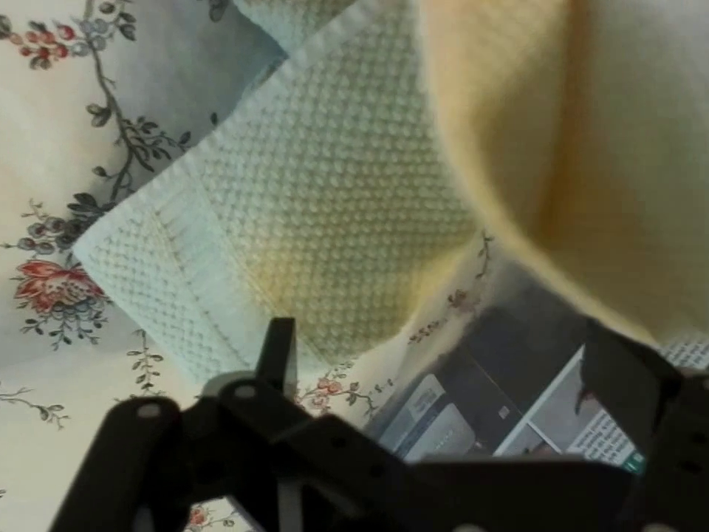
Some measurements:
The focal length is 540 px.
**Depth reading at the spot at pixel (442,169) in cm? Leave out the unit.**
18.6

**Distance of the spot at pixel (367,107) from the lens in cm? Leave out the unit.**
17.6

**Find the distance between the spot at pixel (630,389) and the spot at pixel (442,169). In cm, please. Leave out the unit.**
8.9

**Guess how far the spot at pixel (630,389) is from the lens. In cm, please. Leave out the unit.**
13.6

**Depth reading at the spot at pixel (39,444) in cm? Leave out the unit.**
26.4

**Estimate depth: the spot at pixel (487,315). In cm, please. Leave out the unit.**
42.4

**how far between the spot at pixel (130,185) and the spot at pixel (487,315)
In cm, please. Leave out the unit.**
29.0

**Estimate how far the spot at pixel (367,107) lies from the spot at pixel (470,360) in the physical scene. In cm, please. Leave out the unit.**
28.1

